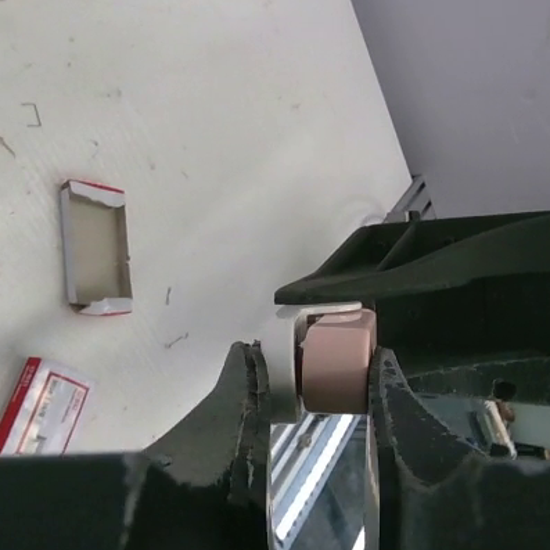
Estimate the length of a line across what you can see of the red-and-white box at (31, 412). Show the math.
Actual size ≈ 3.4 cm
Edges: (8, 403), (72, 430)
Size in the image = sqrt((72 - 8)^2 + (430 - 403)^2) = 69 px
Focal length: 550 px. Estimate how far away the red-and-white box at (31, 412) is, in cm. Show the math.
Depth = focal length * actual size / size in the image = 550 * 3.4 / 69 = 27.1 cm
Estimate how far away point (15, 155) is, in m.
0.292
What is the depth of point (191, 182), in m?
0.398
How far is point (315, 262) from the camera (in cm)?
52.1
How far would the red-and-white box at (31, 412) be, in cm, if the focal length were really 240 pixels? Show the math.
Depth = focal length * actual size / size in the image = 240 * 3.4 / 69 = 11.8 cm
